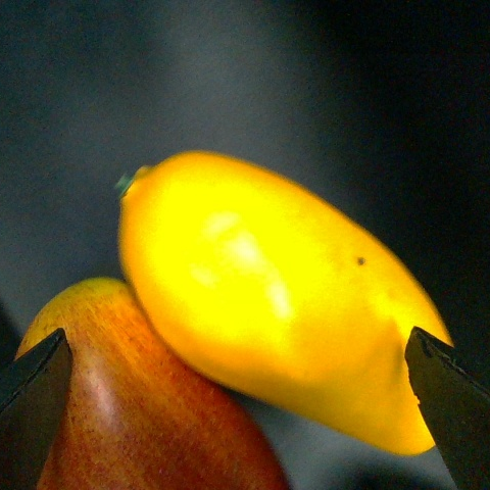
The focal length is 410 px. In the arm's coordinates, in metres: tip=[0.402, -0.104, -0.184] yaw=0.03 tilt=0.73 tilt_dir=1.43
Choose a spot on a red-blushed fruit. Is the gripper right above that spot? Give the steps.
Red-blushed fruit: pixel (136, 408)
Spot straight below the gripper: (229, 341)
Gap right in the image: about -0.023 m
Gap up in the image: about -0.016 m
Image right, in the arm's axes = (cos(yaw), sin(yaw)) = (cos(0.03), sin(0.03)) = (1.000, 0.030)
Image up, in the arm's axes = (-sin(yaw), cos(yaw)) = (-0.030, 1.000)
Move = gap right * image right + gap up * image up = -0.023 * (1.000, 0.030) + (-0.016) * (-0.030, 1.000) = (-0.023, -0.017) m
New position = tip + move = (0.402, -0.104) + (-0.023, -0.017) = (0.379, -0.121) m
Distance to move = sqrt((-0.023)^2 + (-0.017)^2) = 0.029 m
Lined up (within 0.02 m)? 0.029 >= 0.02, so no
